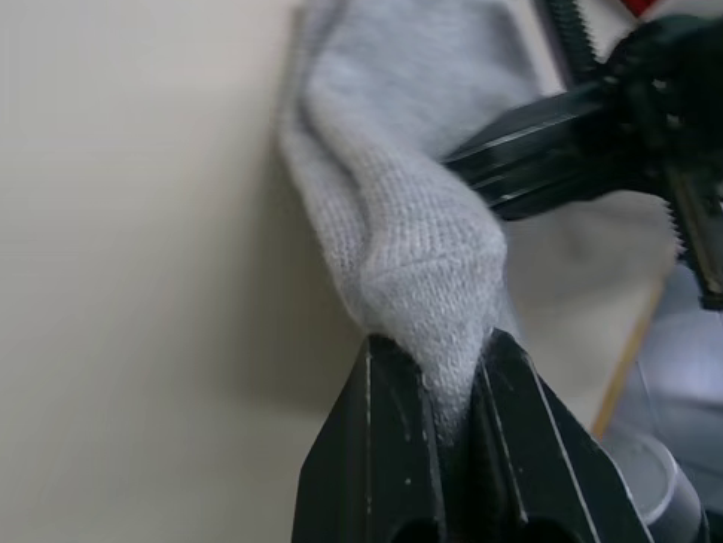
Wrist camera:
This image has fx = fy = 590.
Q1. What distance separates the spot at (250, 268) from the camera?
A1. 6.1 inches

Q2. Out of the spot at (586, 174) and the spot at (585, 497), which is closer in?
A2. the spot at (585, 497)

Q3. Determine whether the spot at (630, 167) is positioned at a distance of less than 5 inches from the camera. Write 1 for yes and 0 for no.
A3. 0

